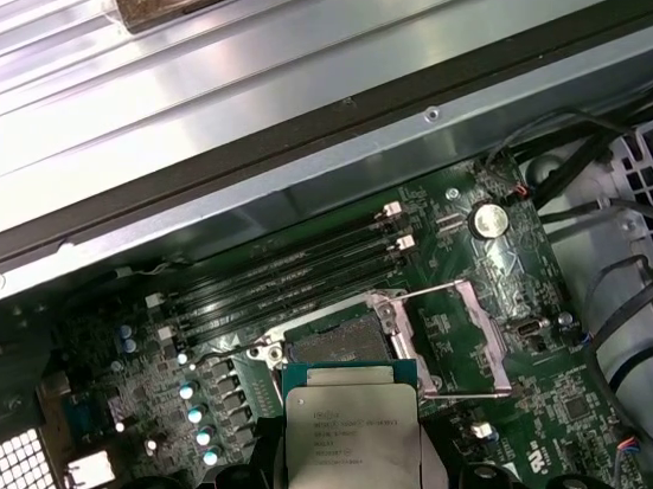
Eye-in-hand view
depth separation point (190,240) to point (589,270)	4.6 cm.
depth separation point (514,439) to point (7,65)	4.3 cm.
point (315,46) distance from point (340,334)	19.0 cm.
distance from camera to point (0,114)	31.7 cm.
